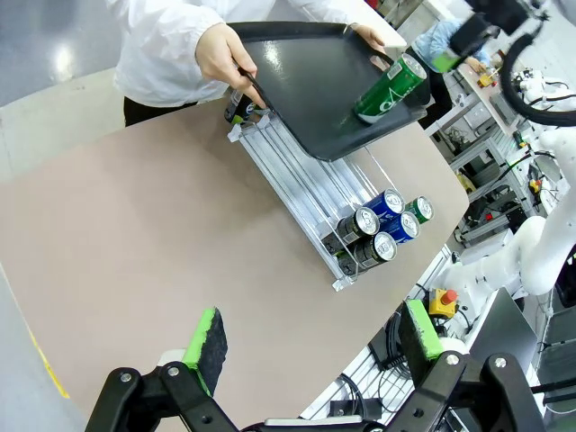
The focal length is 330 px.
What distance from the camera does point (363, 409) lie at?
664 millimetres

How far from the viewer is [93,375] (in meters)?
0.372

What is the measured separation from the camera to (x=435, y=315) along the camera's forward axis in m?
0.872

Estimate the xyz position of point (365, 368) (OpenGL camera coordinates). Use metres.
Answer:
(0.198, -0.374, -0.748)

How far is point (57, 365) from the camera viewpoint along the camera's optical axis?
0.350m

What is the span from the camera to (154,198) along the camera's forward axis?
520 mm

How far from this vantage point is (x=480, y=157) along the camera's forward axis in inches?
103.52

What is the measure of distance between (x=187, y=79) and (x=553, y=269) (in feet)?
3.362

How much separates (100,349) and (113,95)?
1599mm

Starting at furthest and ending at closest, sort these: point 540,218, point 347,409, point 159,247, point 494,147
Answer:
point 494,147, point 540,218, point 347,409, point 159,247

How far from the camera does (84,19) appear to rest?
5.322 ft

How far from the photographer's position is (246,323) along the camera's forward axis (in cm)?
51.3

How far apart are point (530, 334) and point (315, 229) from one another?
1.174 metres

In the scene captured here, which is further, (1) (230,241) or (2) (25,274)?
(1) (230,241)

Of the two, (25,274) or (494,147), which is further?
(494,147)

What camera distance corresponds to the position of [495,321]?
0.972 metres

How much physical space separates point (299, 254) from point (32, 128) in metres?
1.557

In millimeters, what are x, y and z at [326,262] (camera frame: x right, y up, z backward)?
(76, -83, -632)

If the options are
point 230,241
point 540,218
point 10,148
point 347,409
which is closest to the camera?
point 230,241

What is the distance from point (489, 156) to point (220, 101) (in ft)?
8.714

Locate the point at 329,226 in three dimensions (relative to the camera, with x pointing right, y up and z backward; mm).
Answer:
(86, -13, -657)

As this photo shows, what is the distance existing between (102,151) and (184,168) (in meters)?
0.156

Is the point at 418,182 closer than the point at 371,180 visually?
No
